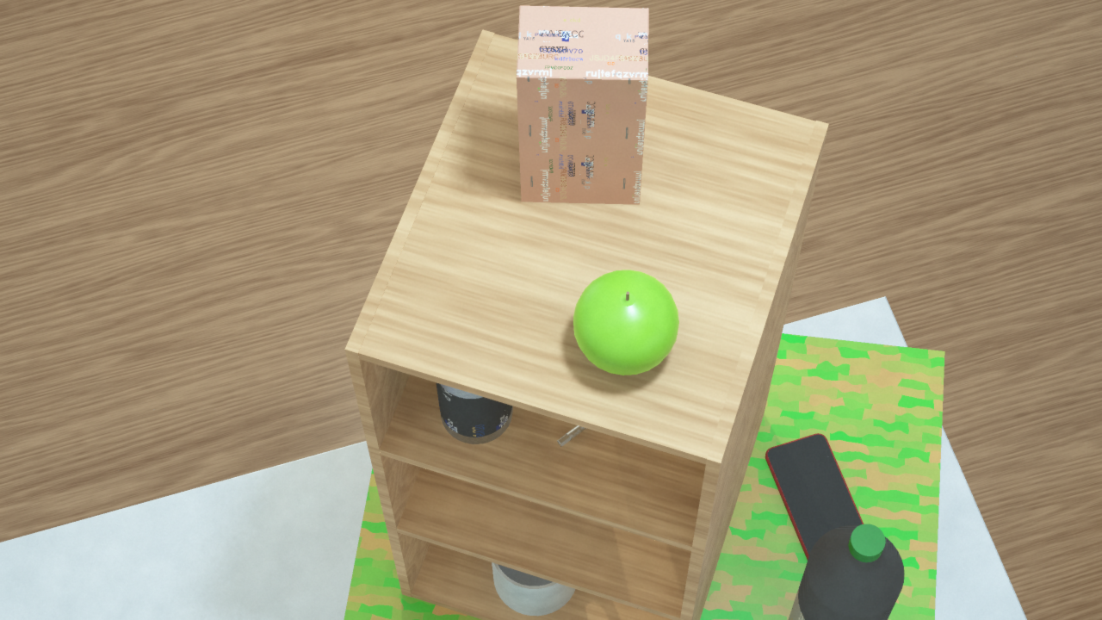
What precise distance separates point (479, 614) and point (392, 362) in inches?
22.02

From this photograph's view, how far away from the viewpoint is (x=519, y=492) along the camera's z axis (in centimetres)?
159.1

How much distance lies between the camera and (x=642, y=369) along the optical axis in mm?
1402

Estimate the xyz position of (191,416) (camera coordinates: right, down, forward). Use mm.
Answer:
(-564, 167, 2961)

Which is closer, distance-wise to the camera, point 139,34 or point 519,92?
point 519,92

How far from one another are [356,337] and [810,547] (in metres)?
0.698

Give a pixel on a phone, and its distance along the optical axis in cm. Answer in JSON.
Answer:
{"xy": [812, 488], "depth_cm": 199.3}

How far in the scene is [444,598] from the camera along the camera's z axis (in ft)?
6.356

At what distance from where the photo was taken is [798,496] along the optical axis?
198.9 centimetres

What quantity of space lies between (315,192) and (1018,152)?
1180mm

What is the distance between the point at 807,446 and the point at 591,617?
0.301 m

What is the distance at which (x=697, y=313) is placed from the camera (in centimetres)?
146.0

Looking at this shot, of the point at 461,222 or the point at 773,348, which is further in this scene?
the point at 773,348

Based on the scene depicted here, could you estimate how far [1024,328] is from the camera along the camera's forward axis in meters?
3.022

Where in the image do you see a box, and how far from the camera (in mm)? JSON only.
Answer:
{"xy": [582, 103], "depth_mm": 1380}

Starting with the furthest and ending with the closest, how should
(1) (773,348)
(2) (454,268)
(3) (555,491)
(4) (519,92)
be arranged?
(1) (773,348) → (3) (555,491) → (2) (454,268) → (4) (519,92)

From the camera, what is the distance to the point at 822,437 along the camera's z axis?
2.020 metres

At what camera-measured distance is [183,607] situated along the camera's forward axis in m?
1.947

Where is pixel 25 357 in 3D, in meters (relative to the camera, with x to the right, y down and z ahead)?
(-0.838, 0.076, 3.011)
